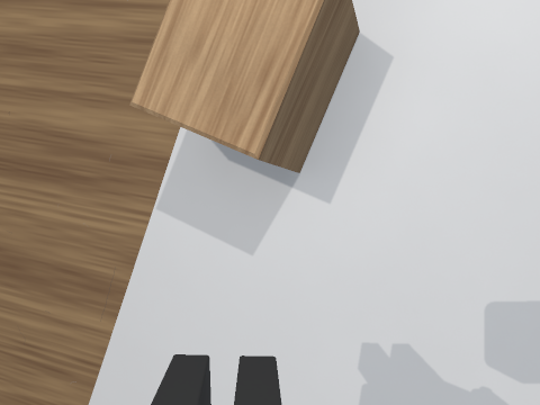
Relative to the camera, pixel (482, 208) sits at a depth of 0.209 metres.
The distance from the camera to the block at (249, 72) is 0.161 metres.
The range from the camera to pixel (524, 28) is 0.205 metres.
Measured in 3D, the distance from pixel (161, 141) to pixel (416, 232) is 0.132 metres.
